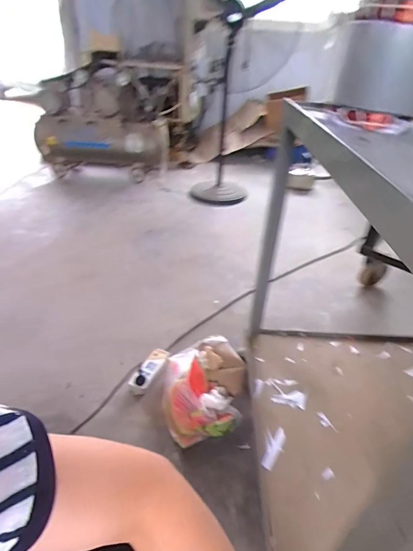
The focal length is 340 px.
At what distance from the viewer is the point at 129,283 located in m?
1.536

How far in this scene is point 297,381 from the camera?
902mm

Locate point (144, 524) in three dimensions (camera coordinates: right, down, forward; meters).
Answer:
(-0.050, 0.201, 0.273)

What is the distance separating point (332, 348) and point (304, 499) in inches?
16.78

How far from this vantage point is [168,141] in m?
2.650

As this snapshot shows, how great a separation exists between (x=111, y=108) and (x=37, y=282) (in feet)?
5.089

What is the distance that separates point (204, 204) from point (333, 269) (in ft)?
3.712

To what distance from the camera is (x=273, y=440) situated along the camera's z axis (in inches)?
29.06

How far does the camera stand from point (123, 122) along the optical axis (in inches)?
98.53

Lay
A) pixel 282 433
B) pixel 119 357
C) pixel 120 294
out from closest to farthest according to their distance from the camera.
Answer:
pixel 282 433
pixel 119 357
pixel 120 294

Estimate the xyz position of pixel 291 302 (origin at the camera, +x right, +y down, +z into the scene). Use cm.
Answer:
(38.3, 12.0, 151.8)

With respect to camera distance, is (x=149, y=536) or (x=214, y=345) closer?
(x=149, y=536)

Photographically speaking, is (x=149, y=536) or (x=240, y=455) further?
(x=240, y=455)

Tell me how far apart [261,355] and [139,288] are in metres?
0.753

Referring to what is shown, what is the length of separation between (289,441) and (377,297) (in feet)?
3.736

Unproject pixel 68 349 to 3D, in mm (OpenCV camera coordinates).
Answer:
(-517, 277, 1264)

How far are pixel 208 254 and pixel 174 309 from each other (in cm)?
57.0

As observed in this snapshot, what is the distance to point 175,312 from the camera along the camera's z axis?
4.598 feet

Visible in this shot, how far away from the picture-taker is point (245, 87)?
8.073 feet

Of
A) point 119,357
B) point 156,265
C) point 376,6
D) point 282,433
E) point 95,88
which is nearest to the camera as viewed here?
point 376,6

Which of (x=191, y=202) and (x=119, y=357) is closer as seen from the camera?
(x=119, y=357)

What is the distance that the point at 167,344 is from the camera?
127.8 centimetres

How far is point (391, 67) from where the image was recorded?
19.78 inches
